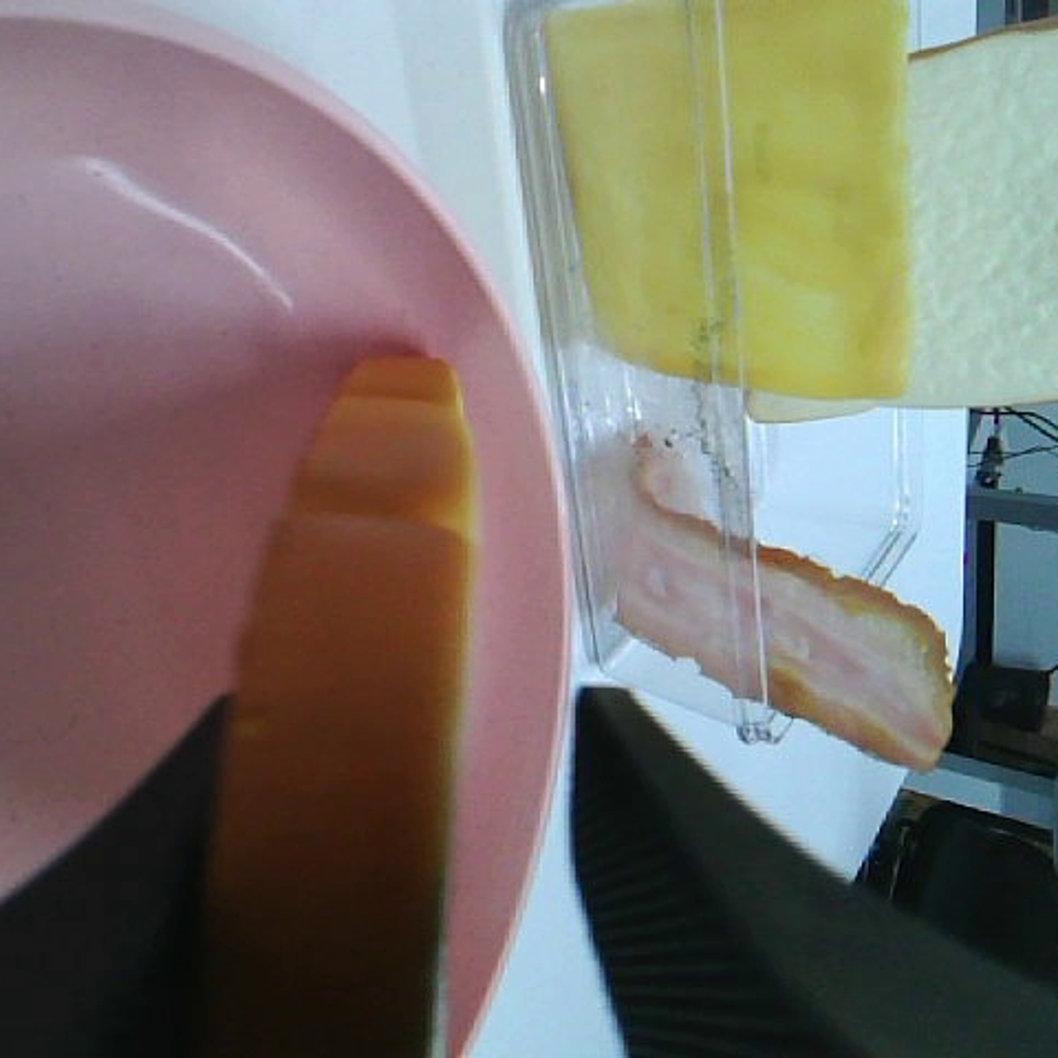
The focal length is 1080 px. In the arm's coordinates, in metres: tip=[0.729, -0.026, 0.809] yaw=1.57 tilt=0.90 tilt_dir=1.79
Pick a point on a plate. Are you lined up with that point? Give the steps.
Plate: pixel (60, 263)
Going straight down, the gripper lands at: (42, 628)
Offset right in the image ≈ 0.005 m
Offset up in the image ≈ 0.054 m
Image right, in the arm's axes = (cos(yaw), sin(yaw)) = (cos(1.57), sin(1.57)) = (0.001, 1.000)
Image up, in the arm's axes = (-sin(yaw), cos(yaw)) = (-1.000, 0.001)
Move = offset right × image right + offset up × image up = 0.005 × (0.001, 1.000) + 0.054 × (-1.000, 0.001) = (-0.054, 0.005) m
New position = tip + move = (0.729, -0.026) + (-0.054, 0.005) = (0.675, -0.021) m
Distance to move = √((-0.054)² + 0.005²) = 0.054 m
Lined up (within 0.02 m)? 0.054 ≥ 0.02, so no
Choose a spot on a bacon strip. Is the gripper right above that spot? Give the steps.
Bacon strip: pixel (858, 666)
Going straight down, the gripper lands at: (42, 628)
Offset right in the image ≈ 0.154 m
Offset up in the image ≈ -0.030 m
Image right, in the arm's axes = (cos(yaw), sin(yaw)) = (cos(1.57), sin(1.57)) = (0.001, 1.000)
Image up, in the arm's axes = (-sin(yaw), cos(yaw)) = (-1.000, 0.001)
Move = offset right × image right + offset up × image up = 0.154 × (0.001, 1.000) + (-0.030) × (-1.000, 0.001) = (0.030, 0.154) m
New position = tip + move = (0.729, -0.026) + (0.030, 0.154) = (0.759, 0.128) m
Distance to move = √(0.030² + 0.154²) = 0.157 m
Lined up (within 0.02 m)? 0.157 ≥ 0.02, so no
